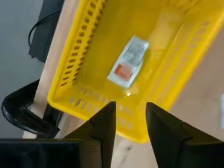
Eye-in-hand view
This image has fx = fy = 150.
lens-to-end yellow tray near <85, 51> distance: 18.2 cm
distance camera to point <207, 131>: 20.5 cm
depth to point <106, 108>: 9.3 cm
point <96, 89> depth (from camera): 20.3 cm
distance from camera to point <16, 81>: 121.9 cm
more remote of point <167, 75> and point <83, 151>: Point <167, 75>
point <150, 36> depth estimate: 18.0 cm
